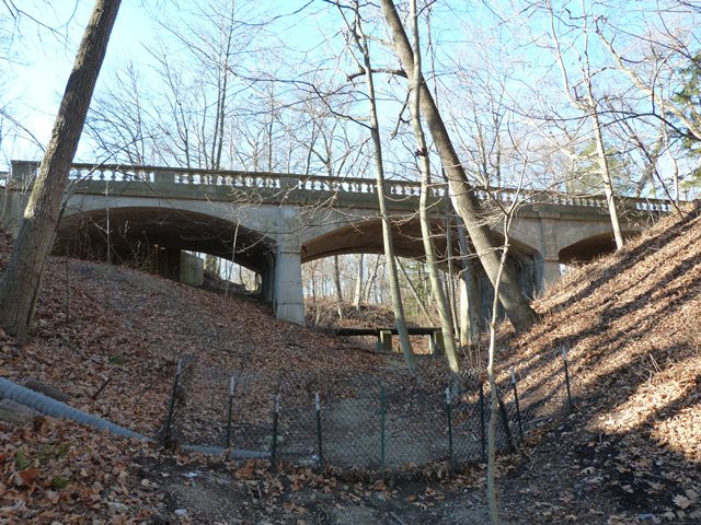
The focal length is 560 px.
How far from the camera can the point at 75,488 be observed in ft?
14.2

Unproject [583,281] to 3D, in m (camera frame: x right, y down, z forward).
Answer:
(5.99, 0.49, 14.48)

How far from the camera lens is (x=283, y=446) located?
25.6ft

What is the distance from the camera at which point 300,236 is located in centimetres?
1806

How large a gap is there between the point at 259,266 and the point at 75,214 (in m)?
8.64

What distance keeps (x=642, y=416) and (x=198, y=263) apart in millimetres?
19021

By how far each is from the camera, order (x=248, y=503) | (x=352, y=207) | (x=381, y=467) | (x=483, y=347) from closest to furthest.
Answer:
1. (x=248, y=503)
2. (x=381, y=467)
3. (x=483, y=347)
4. (x=352, y=207)

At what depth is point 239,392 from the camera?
9.99m

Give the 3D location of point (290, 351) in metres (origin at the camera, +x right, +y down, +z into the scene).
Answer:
(-1.50, 2.24, 14.12)

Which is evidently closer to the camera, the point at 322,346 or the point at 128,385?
the point at 128,385

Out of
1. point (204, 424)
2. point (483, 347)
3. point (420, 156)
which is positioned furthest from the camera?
point (483, 347)

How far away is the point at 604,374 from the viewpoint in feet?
26.6

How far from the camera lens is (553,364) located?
31.5 ft

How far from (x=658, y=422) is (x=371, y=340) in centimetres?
2604

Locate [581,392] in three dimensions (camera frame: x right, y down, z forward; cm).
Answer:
(330, 186, 804)

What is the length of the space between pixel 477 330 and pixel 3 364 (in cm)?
1097

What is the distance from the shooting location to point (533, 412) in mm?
8227

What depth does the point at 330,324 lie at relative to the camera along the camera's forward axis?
2316 centimetres

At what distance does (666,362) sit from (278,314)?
1204 cm

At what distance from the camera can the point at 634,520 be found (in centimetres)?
508

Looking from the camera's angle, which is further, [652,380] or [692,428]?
[652,380]

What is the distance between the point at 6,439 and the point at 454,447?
17.4 ft

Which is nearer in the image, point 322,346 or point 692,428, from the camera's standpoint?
point 692,428
